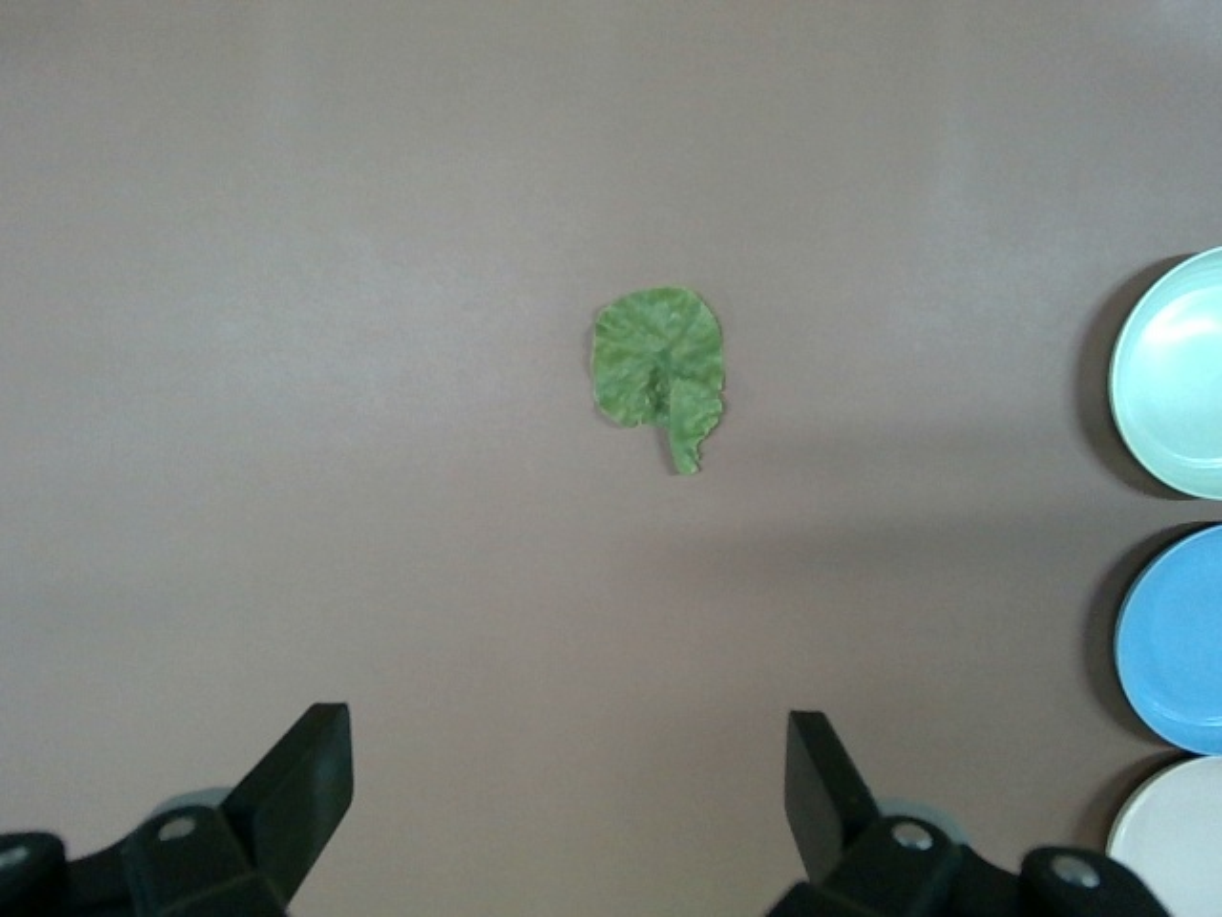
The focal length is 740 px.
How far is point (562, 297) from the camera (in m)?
0.58
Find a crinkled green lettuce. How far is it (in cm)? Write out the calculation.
Location: (659, 373)
Edges: (594, 380), (722, 380)
Size in the image = 722 − 594 = 128 px
Real size ≈ 10.1 cm
Distance = focal length × real size ÷ size in the image = 740 × 10.1 ÷ 128 = 58.4 cm
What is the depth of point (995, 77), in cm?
56.8
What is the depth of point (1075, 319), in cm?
58.9
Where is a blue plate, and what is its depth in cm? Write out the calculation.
Location: (1169, 631)
Edges: (1168, 549), (1168, 740)
Size in the image = 740 − 549 = 191 px
Real size ≈ 16.2 cm
Distance = focal length × real size ÷ size in the image = 740 × 16.2 ÷ 191 = 62.8 cm
